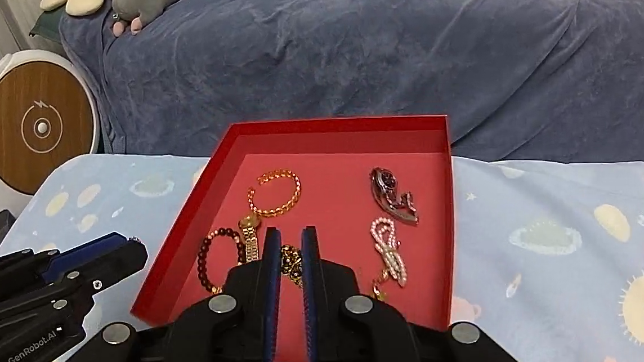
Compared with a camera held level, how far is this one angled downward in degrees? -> 48
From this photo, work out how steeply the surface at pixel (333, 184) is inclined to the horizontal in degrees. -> 1
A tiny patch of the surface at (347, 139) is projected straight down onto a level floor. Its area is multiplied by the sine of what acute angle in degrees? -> 7
